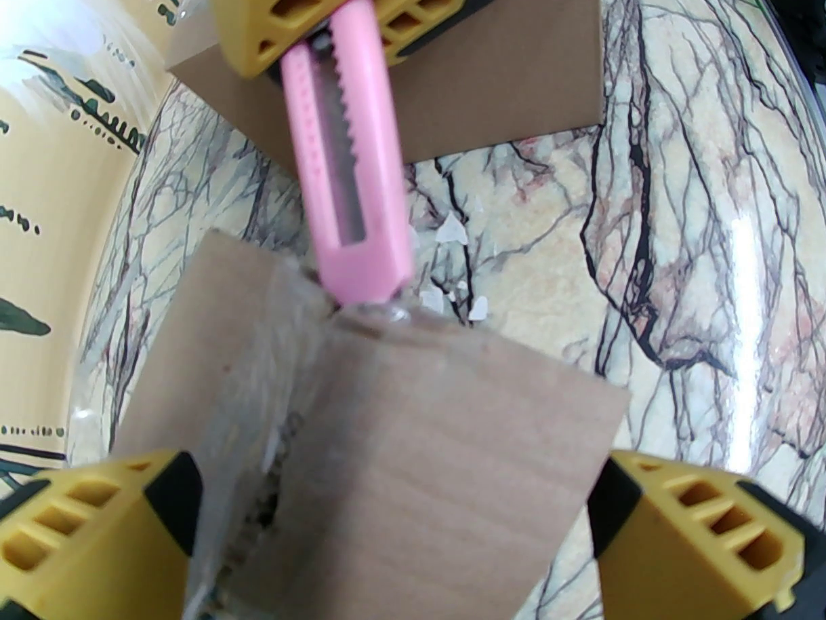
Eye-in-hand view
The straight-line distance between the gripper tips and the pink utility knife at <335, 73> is 10 cm.
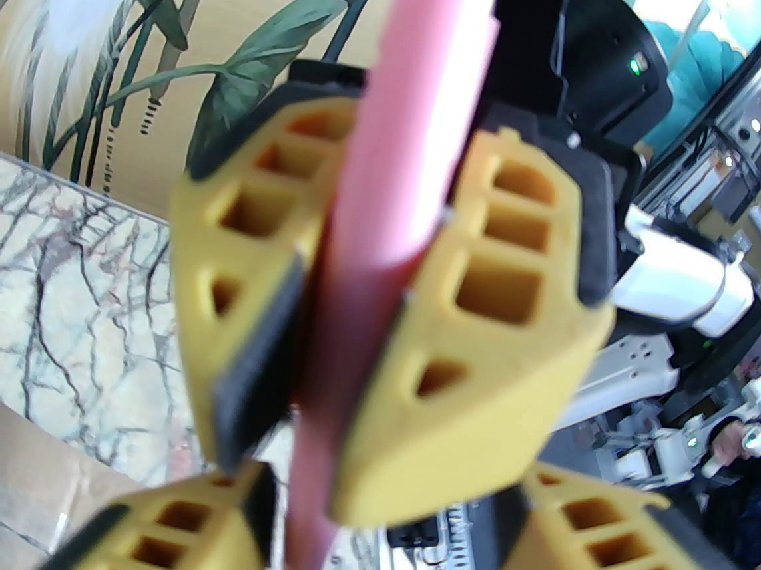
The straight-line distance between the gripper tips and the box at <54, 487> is 19 cm.
